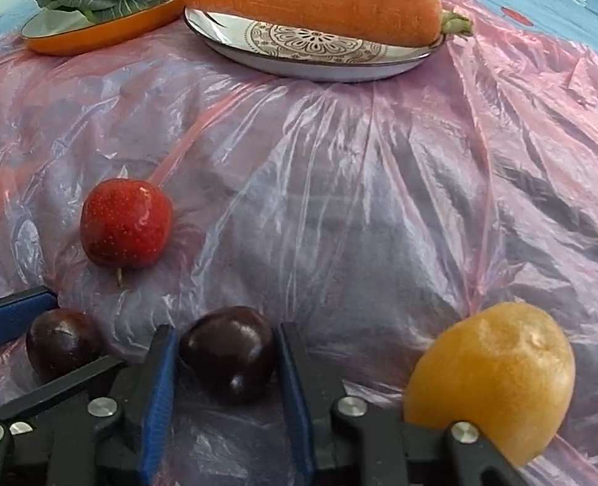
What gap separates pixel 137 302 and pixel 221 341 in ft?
0.12

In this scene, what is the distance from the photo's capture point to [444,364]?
87 mm

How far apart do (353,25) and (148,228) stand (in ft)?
0.60

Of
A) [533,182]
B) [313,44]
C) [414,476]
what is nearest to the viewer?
[414,476]

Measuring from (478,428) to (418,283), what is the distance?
0.187 feet

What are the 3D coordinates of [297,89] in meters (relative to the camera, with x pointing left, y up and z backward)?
(-0.002, 0.079, -0.186)

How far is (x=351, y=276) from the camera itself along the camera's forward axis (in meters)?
0.12

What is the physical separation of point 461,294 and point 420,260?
1.9 centimetres

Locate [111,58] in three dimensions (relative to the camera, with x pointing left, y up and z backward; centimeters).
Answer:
(11.9, 12.3, -20.7)

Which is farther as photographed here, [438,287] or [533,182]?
[533,182]

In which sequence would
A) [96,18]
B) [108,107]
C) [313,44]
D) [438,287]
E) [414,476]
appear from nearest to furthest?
[414,476] < [438,287] < [108,107] < [313,44] < [96,18]

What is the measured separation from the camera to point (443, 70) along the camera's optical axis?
20.5 cm

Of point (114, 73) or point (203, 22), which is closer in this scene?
point (114, 73)

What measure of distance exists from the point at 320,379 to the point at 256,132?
11.2cm

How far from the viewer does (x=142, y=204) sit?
0.389ft

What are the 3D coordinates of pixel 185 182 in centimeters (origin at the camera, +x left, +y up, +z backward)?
(4.5, 2.5, -14.6)

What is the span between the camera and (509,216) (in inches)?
5.35

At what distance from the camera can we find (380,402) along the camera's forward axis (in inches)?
4.08

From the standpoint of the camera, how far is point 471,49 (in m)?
0.23

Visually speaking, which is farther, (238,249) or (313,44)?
(313,44)

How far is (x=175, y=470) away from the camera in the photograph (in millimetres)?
88

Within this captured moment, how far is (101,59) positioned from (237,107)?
4.79 inches

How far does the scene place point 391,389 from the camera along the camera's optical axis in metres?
0.11
